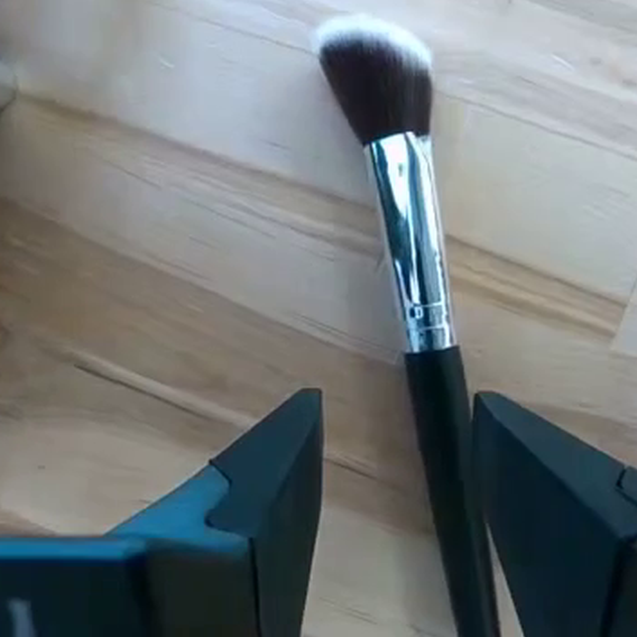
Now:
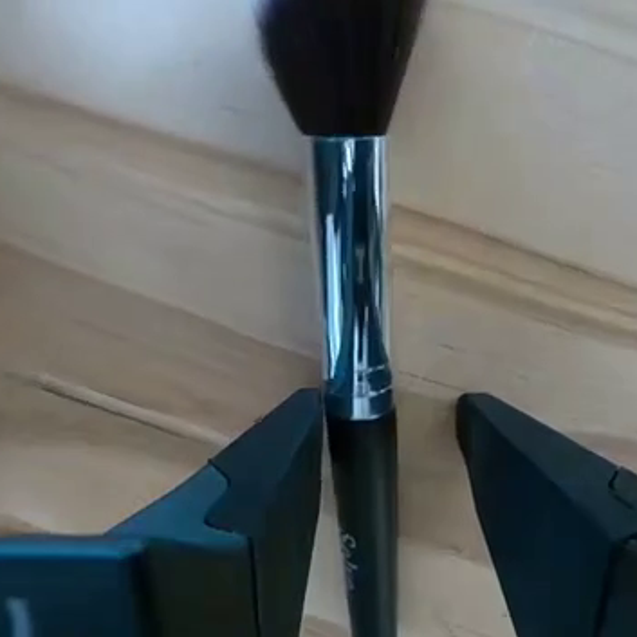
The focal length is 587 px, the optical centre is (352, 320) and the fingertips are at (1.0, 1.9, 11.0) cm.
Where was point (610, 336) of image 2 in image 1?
[542, 317]
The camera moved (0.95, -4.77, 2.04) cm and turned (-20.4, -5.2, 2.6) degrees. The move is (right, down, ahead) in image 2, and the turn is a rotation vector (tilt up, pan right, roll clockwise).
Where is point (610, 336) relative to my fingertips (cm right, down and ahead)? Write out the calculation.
Match in image 1: (542, 317)
Lens distortion: small
With the camera's turn undone = (542, 317) rotated by (20.4, 5.2, -2.6) degrees = (614, 83)
Disparity in y = 83 − 336 = -253 px
Pixels from centre = 83 − 320 = -237 px
Depth = (focal length × move down − pixels from centre × move ahead) / disparity = (587 × (-4.77) − (-237) × 2.04) / (-253) = (-2799.99 − (-483.48)) / (-253) = -2316.51 / (-253) = 9.2 cm
Right of the camera = (x − centre x) × depth / focal length = (610 − 352) × 9.2 / 587 = 4.0 cm
Down from the camera = (y − centre y) × depth / focal length = (336 − 320) × 9.2 / 587 = 0.3 cm
Offset = (right, down, depth) − fingertips = (4.0, 0.3, 9.2) − (1.0, 1.9, 11.0) = (3.0, -1.6, -1.8) cm
Would closing now pinch that exact spot? no
